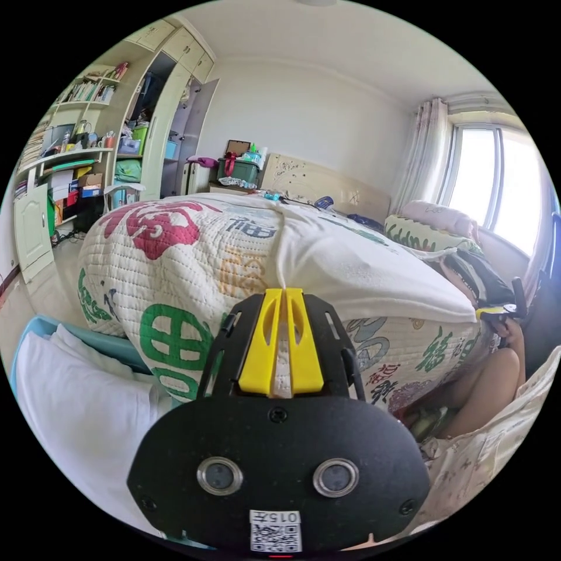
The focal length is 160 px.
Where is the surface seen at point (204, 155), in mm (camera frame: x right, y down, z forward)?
(-2062, -3411, 3225)

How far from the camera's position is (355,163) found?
3.485m

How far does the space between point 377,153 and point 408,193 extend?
4.840 feet

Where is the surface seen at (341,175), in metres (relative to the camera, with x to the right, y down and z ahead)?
(1.585, -2.924, 3.675)

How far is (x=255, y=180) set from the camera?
362.8 cm

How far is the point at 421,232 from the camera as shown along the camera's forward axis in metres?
1.849

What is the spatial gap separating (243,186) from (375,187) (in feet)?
11.809

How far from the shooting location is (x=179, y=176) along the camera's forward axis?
336.9 centimetres

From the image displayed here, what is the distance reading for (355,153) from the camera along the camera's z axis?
333.5cm

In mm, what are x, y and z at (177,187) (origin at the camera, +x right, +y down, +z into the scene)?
(-2885, -2672, 3484)

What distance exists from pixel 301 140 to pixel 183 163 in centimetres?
318.8

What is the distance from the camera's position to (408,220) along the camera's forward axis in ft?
7.225

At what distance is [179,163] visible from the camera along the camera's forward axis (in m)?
3.219

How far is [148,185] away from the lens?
260.6 cm

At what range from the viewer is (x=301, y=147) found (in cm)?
335.1

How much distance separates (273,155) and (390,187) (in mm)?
3417
